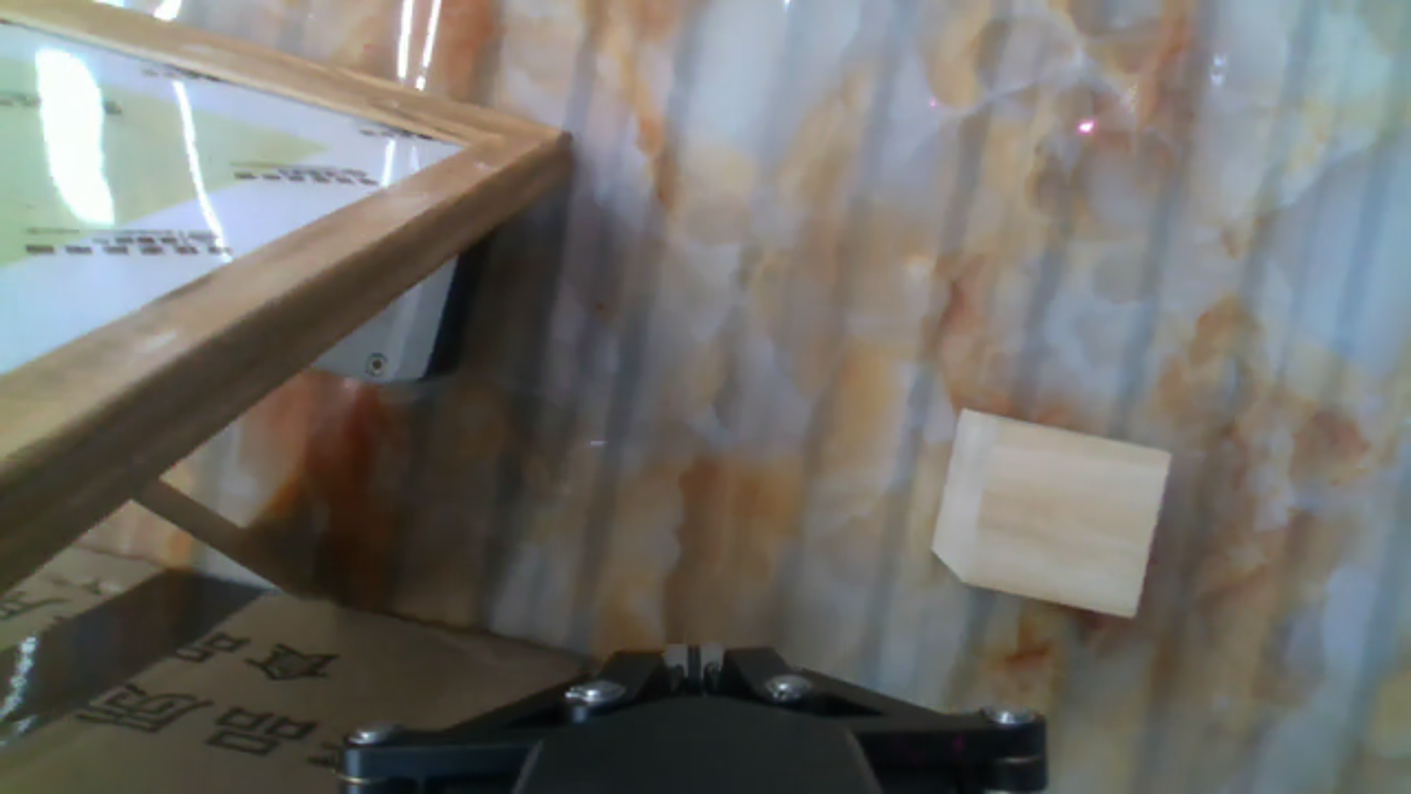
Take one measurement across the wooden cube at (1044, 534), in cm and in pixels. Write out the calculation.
True span ≈ 5.9 cm
Edge pixels: (1031, 597), (1066, 431)
Apparent span = √((1066 - 1031)² + (597 - 431)²) = 170 px
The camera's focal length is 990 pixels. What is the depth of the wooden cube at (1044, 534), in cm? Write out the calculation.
Distance from the camera = focal length · true span / apparent span = 990 · 5.9 / 170 = 34.4 cm
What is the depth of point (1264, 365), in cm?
39.8
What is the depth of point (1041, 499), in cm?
34.4
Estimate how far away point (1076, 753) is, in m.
0.406
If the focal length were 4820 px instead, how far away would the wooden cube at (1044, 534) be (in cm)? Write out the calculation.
Distance from the camera = focal length · true span / apparent span = 4820 · 5.9 / 170 = 167.3 cm
